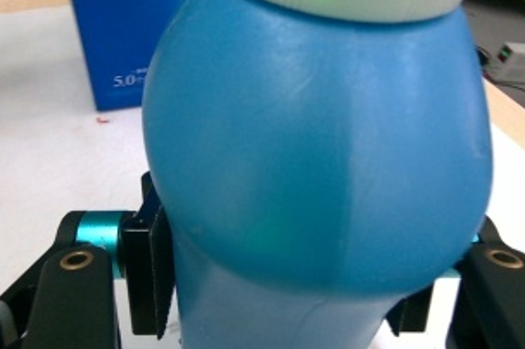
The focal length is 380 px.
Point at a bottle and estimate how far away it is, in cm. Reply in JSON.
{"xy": [316, 113], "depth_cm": 5.0}
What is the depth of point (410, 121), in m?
0.051
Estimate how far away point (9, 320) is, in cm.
6.6
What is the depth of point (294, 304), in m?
0.062
